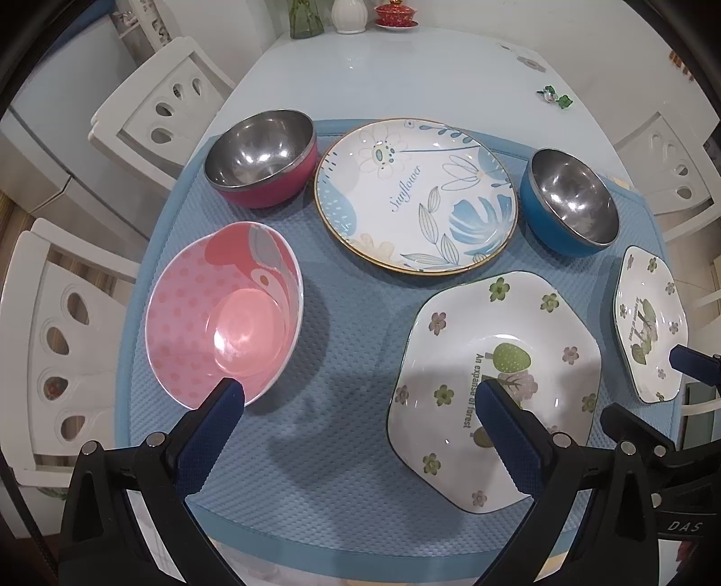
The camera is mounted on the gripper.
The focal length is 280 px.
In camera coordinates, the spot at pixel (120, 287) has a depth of 0.297 m.
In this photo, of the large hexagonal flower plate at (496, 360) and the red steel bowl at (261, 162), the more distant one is the red steel bowl.
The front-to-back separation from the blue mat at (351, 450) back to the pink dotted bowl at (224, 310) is 0.034 m.
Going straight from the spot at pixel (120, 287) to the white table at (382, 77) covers 0.512 m.
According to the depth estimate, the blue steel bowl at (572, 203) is 0.210 m from the camera.
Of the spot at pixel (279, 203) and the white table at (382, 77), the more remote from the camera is the white table at (382, 77).
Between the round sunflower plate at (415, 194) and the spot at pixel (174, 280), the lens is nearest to the spot at pixel (174, 280).
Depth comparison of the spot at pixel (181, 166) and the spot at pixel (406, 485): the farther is the spot at pixel (181, 166).
